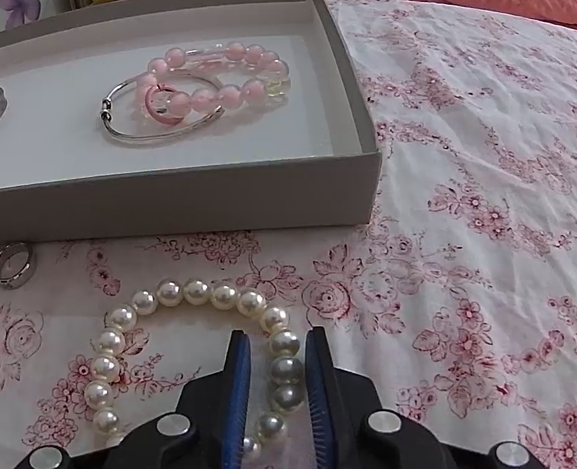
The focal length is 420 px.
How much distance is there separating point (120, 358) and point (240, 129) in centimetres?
12.3

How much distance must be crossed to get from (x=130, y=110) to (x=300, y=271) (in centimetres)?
14.2

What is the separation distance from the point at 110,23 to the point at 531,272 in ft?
1.049

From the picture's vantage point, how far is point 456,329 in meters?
0.132

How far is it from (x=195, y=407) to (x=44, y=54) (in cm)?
31.9

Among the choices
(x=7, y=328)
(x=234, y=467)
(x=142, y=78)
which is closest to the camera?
(x=234, y=467)

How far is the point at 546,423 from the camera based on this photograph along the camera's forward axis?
0.108 meters

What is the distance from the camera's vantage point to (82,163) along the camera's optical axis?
0.190m

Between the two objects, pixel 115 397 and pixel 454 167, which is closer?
pixel 115 397

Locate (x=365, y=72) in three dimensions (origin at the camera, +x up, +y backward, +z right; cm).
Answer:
(9.9, -24.2, 4.8)

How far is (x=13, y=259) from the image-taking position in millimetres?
154

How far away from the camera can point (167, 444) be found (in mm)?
69

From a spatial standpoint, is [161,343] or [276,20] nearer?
[161,343]

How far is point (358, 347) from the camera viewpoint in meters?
0.131

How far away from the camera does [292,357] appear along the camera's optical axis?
0.414 ft

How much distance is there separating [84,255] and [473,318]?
0.150m

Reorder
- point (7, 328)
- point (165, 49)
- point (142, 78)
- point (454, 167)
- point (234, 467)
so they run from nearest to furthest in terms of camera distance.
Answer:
point (234, 467)
point (7, 328)
point (454, 167)
point (142, 78)
point (165, 49)

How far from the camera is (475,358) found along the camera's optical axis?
0.125 metres

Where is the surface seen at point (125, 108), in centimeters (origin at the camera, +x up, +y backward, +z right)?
(7.2, -21.9, -9.2)

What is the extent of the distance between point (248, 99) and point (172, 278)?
4.08 inches

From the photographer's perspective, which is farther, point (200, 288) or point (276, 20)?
point (276, 20)

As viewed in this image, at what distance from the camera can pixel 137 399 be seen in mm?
119

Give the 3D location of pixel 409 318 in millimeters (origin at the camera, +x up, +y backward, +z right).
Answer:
(-28, -137, 41)
